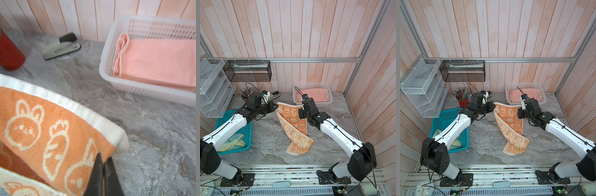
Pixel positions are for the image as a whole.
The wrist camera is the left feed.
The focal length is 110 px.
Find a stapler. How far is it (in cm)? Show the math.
Pixel: (62, 45)
Opposite edges: (42, 53), (76, 40)
Size in pixels = √((76 − 42)² + (53 − 40)²) = 36 px
Physical size ≈ 13.8 cm
Depth = focal length × physical size / size in pixels = 110 × 13.8 / 36 = 42.2 cm
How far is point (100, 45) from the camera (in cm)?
46.9
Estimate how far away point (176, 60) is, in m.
0.35
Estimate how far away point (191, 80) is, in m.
0.33
